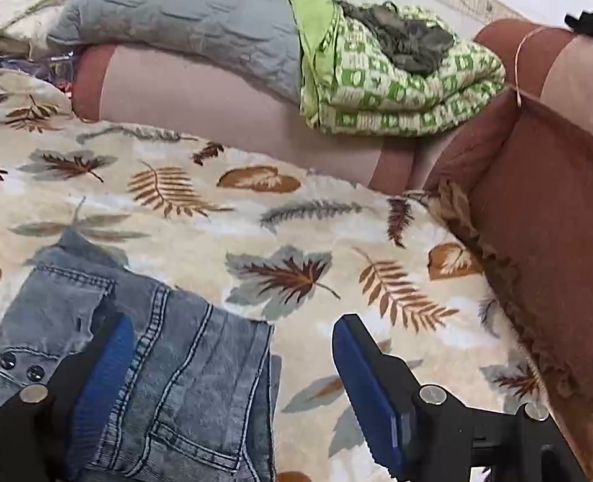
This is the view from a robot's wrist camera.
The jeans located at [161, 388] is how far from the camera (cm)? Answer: 25 cm from the camera.
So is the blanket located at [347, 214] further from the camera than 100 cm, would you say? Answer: No
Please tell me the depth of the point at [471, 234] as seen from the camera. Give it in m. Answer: 0.71 m from the camera.
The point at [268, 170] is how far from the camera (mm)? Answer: That's 738 mm.
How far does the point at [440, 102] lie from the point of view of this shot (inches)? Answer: That's 29 in.
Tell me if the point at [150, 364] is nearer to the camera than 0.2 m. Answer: No
